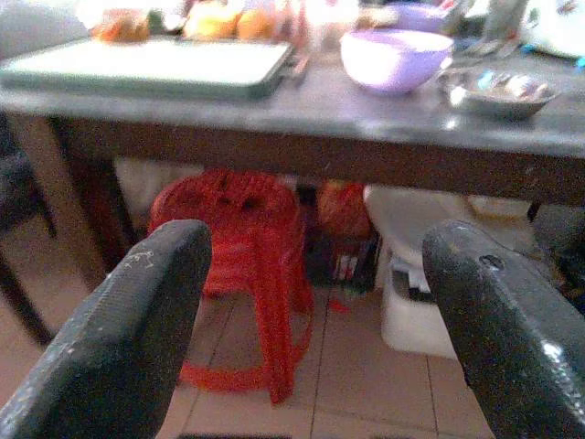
What's the range from the camera to the spot at (x=378, y=299), in inches?
=> 45.3 inches.
Tell me if the spot at (x=273, y=105) is beyond 31 inches from the camera. (Y/N)
=> N.
How much greater is the camera distance to the spot at (x=537, y=258) than to the spot at (x=184, y=108), in inches?
=> 18.1 inches.
Give the depth of the spot at (x=441, y=55) relative to the camera. (in inches)
=> 17.9 inches.
Looking at this photo, what's the depth of the spot at (x=404, y=60), in inches?
=> 17.5 inches.
Distance from camera to the spot at (x=345, y=52): does it exceed 10 inches? (Y/N)
=> Y.
